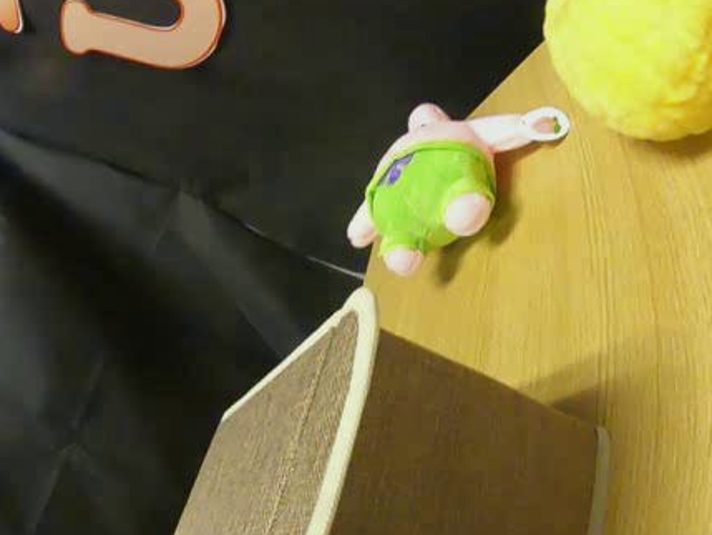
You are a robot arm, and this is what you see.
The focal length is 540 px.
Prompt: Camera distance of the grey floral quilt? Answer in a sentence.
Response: There isn't a grey floral quilt in this view.

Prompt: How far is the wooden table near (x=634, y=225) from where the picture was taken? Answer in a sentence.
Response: That's 0.34 m.

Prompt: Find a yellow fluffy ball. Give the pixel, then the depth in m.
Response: (x=654, y=39), 0.24 m

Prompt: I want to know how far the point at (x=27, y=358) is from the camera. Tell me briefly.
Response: Estimated at 0.88 m.

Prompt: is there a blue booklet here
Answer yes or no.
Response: no

